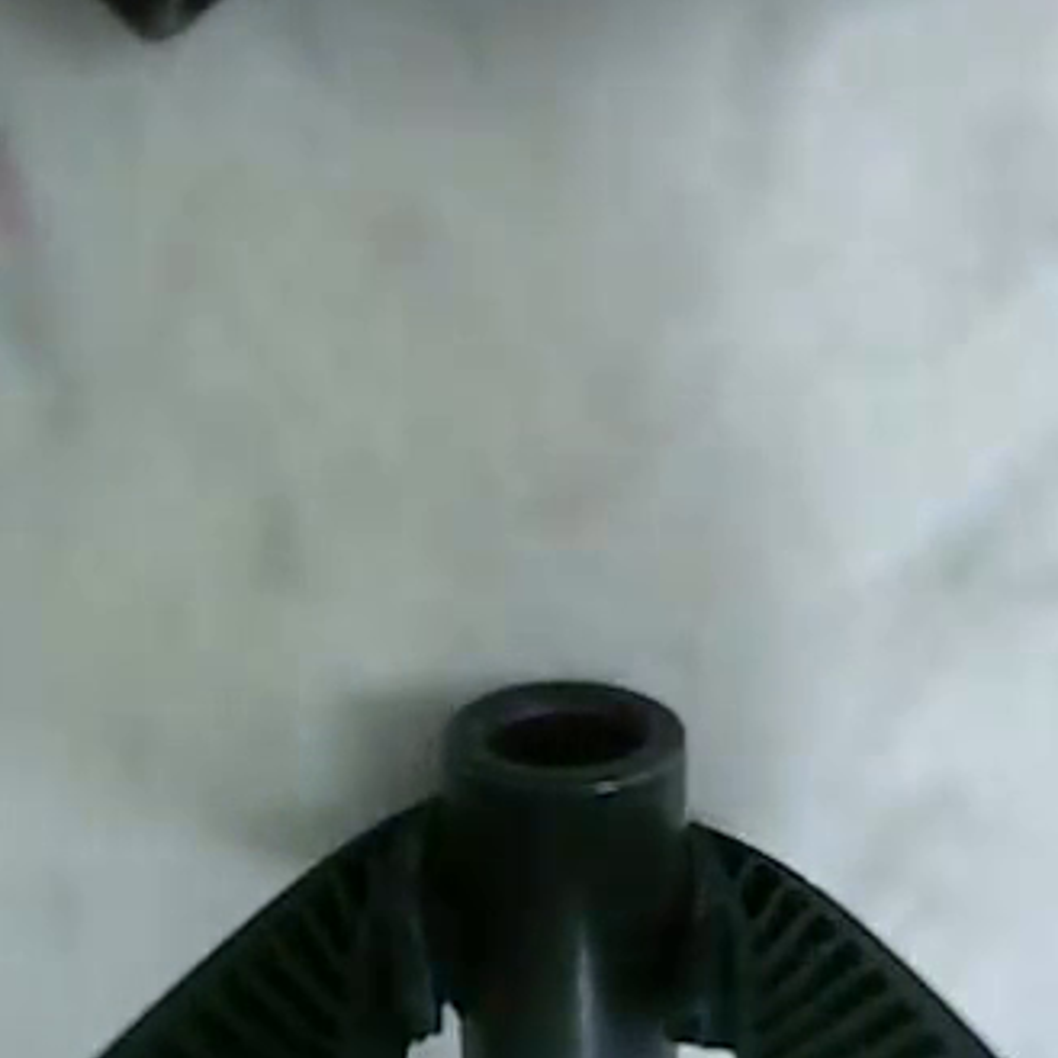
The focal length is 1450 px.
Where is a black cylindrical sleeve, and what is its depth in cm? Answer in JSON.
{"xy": [564, 963], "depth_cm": 12.2}
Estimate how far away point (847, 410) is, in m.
0.120
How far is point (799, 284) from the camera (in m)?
0.116
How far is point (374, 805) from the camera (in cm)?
13.6
